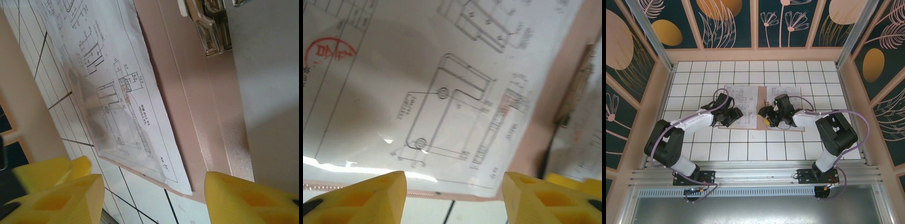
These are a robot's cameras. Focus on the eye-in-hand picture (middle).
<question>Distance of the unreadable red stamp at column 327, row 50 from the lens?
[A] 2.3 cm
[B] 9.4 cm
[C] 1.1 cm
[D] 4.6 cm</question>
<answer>B</answer>
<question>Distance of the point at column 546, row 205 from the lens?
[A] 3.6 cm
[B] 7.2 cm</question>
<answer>B</answer>
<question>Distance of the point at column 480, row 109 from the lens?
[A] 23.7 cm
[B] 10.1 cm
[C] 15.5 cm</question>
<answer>C</answer>
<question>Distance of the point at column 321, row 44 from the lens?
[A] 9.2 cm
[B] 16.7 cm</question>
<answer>A</answer>
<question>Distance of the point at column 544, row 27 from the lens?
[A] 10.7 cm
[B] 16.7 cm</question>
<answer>B</answer>
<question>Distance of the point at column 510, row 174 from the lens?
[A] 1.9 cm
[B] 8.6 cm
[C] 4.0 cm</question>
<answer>B</answer>
